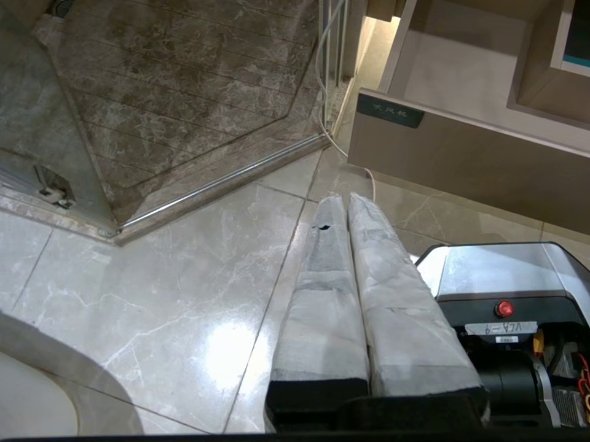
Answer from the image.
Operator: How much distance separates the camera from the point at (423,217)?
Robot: ~0.931 m
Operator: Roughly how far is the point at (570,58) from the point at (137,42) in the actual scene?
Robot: ~1.010 m
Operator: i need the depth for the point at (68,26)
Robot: ~1.085 m
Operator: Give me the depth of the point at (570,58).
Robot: ~0.787 m
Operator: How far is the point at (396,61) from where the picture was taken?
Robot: ~0.653 m
